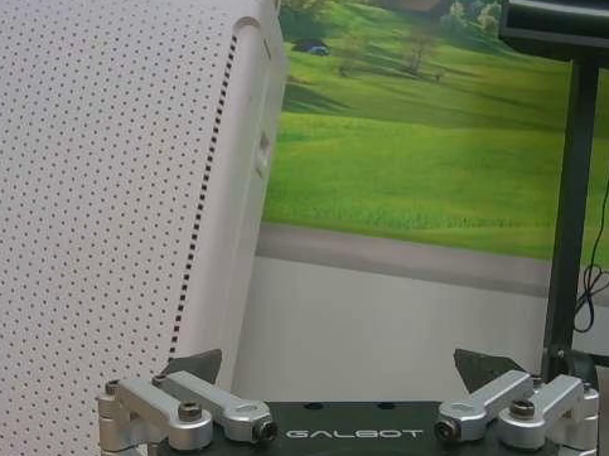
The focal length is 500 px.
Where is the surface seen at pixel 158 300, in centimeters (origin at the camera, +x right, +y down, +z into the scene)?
(-19.6, 9.7, 66.5)

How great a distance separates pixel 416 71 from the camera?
4.022ft

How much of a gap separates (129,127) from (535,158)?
904 millimetres

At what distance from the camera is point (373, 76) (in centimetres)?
123.7

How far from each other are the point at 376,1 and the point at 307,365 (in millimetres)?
920

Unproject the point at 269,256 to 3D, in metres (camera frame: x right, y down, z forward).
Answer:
(-0.084, 0.068, 1.192)

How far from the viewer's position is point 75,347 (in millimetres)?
667

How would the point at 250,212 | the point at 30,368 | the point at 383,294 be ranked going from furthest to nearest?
the point at 383,294 → the point at 250,212 → the point at 30,368

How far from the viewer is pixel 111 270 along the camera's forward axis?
679 millimetres

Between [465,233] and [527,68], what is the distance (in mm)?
432

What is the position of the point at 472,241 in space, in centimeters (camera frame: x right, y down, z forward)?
(38.7, 3.1, 114.0)

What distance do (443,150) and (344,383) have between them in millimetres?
594

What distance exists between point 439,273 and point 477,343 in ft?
0.577

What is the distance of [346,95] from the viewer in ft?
4.061

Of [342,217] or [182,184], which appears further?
[342,217]

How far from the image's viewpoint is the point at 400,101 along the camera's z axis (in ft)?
3.996

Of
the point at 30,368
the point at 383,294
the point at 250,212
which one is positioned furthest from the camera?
the point at 383,294

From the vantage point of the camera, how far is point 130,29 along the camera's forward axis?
73.8 centimetres

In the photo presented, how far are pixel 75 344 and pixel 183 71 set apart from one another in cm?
40.8

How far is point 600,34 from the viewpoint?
36.41 inches

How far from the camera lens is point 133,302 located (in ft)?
2.192

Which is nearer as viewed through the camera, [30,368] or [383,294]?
[30,368]

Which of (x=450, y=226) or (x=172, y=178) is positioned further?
(x=450, y=226)
